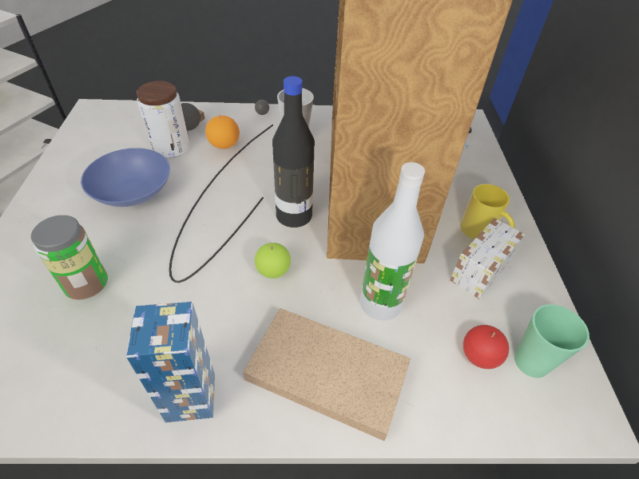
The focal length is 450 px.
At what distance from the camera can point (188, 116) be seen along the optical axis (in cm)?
107.9

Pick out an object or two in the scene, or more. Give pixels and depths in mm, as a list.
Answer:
- jar (163, 118): 968 mm
- bottle (293, 160): 788 mm
- box (172, 360): 514 mm
- mug (482, 212): 857 mm

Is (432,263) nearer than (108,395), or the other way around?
(108,395)

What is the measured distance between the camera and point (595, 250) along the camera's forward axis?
88.0 centimetres

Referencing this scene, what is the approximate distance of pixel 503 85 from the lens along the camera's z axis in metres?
2.53

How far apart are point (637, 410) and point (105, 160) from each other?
1.13 meters

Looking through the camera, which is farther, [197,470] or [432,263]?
[197,470]

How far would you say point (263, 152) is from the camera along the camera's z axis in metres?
1.08

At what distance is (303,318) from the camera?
73.7 centimetres

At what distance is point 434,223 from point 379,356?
0.25 meters

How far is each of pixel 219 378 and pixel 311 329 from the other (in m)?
0.16

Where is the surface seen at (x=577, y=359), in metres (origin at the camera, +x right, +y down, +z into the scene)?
(0.425, 0.198, 0.736)

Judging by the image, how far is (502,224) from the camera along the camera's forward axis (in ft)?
2.73

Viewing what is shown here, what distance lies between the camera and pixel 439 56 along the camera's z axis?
0.56 meters

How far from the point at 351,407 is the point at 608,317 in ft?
1.78

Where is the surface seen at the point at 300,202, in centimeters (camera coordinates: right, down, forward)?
(-3.6, -7.2, 86.6)

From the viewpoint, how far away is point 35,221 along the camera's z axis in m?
0.90

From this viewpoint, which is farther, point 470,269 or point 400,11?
point 470,269
